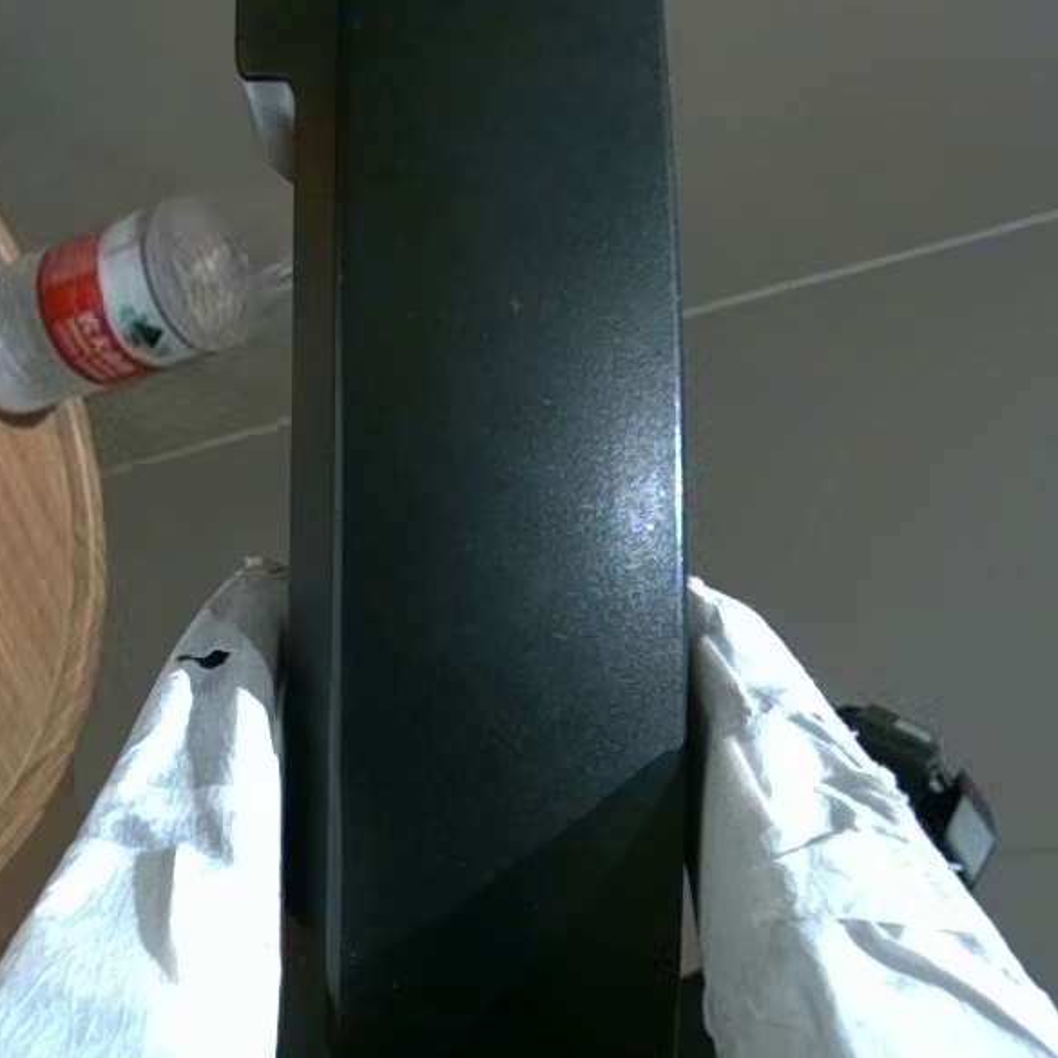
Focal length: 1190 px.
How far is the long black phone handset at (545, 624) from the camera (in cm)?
9.4
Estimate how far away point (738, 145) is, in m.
0.83
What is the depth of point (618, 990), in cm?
9.3
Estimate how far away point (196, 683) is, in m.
0.09
